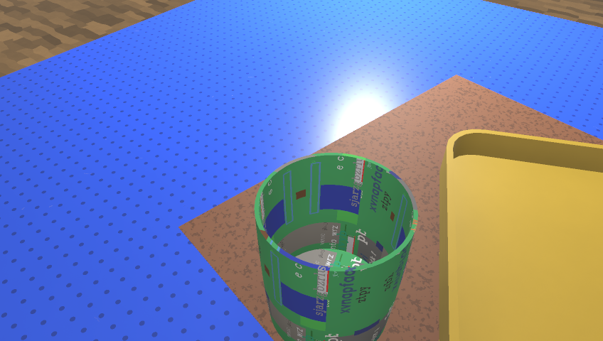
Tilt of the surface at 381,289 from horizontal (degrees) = 89°
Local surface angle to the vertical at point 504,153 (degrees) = 0°
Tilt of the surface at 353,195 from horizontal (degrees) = 89°
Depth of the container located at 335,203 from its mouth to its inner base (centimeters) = 8.8 centimeters
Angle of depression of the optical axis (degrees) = 42°
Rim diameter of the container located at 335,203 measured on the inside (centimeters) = 8.3 centimeters
